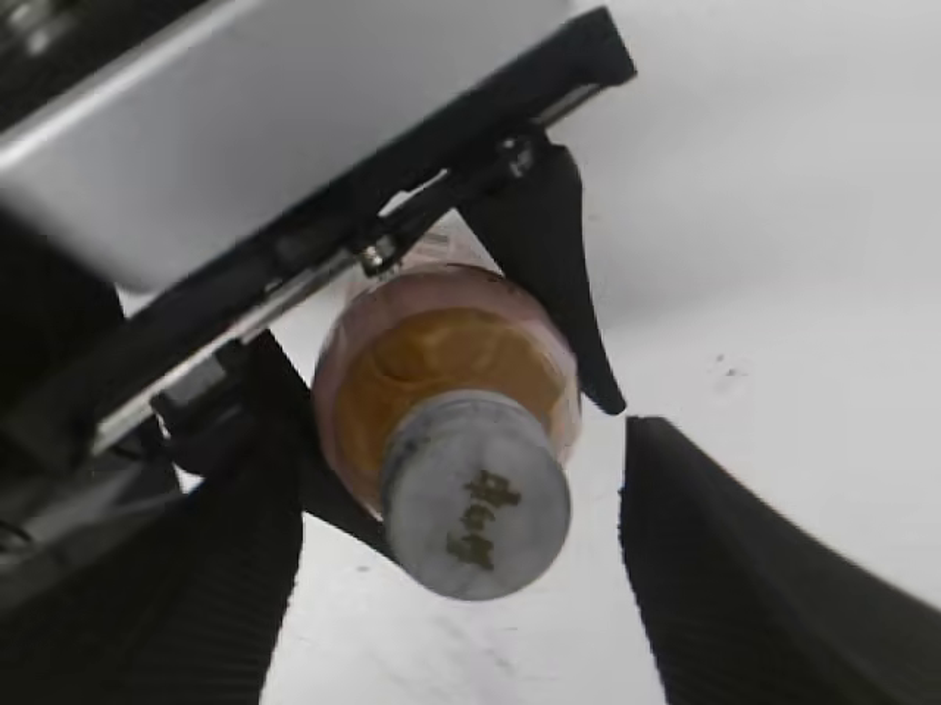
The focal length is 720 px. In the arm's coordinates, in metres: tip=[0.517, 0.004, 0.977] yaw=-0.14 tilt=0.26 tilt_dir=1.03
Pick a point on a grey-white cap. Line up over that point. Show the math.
Grey-white cap: at (474, 514)
Where the gripper would land: (467, 476)
Offset right in the picture ≈ -0.001 m
Offset up in the picture ≈ 0.000 m
Picture right, in the arm's axes = (cos(yaw), sin(yaw)) = (cos(-0.14), sin(-0.14)) = (0.990, -0.140)
Picture up, in the arm's axes = (-sin(yaw), cos(yaw)) = (0.140, 0.990)
Move = offset right × picture right + offset up × picture up = -0.001 × (0.990, -0.140) + 0.000 × (0.140, 0.990) = (-0.001, 0.000) m
Goal = tip + move = (0.517, 0.004) + (-0.001, 0.000) = (0.516, 0.004) m
Distance to move = √((-0.001)² + 0.000²) = 0.001 m
Lined up before moving (within 0.02 m)? 0.001 < 0.02, so yes
